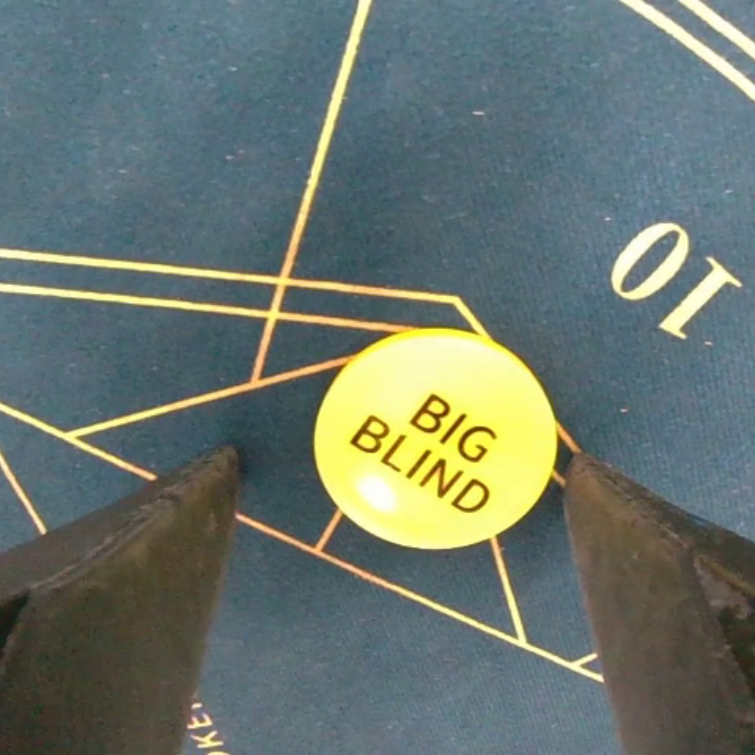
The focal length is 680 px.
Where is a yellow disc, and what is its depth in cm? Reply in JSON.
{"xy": [438, 420], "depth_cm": 13.8}
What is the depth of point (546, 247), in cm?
13.0
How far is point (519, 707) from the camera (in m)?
0.178
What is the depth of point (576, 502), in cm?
14.3
